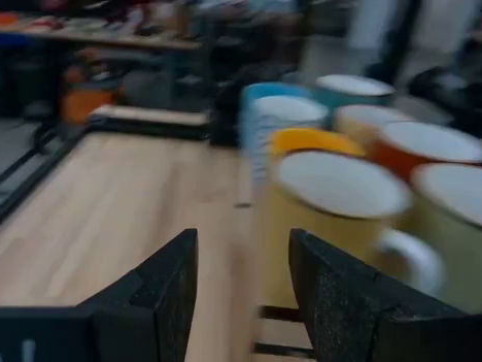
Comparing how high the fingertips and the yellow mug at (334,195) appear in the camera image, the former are lower.
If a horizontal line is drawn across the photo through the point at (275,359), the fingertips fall above it.
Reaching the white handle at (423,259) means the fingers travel 12.0 cm right, 5.8 cm down and 8.6 cm forward.
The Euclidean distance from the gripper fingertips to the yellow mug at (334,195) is 13.7 cm.
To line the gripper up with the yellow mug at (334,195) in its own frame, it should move 6.8 cm right and 2.6 cm down.
